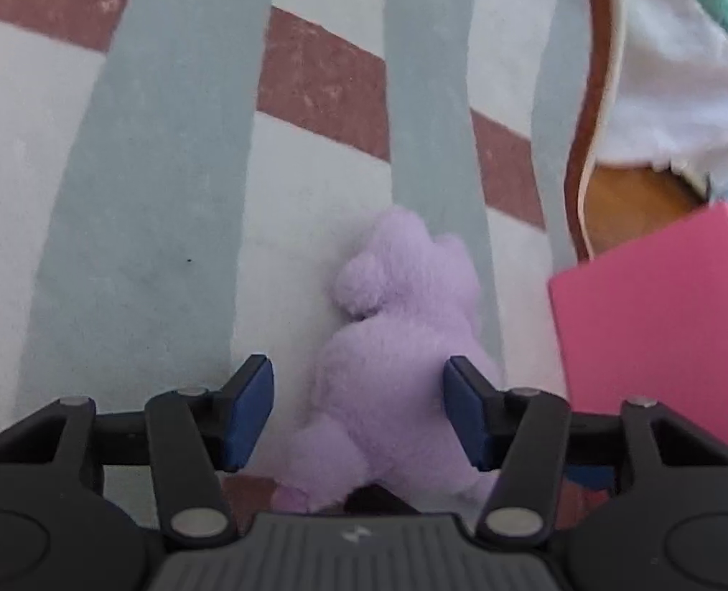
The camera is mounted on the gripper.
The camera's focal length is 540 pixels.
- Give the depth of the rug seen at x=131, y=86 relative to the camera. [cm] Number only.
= 16.8
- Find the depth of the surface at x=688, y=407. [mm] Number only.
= 210
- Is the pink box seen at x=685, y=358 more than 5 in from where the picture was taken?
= yes
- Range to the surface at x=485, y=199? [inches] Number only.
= 10.8
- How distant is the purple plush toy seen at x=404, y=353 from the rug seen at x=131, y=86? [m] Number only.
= 0.131
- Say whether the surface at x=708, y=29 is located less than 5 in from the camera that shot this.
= no
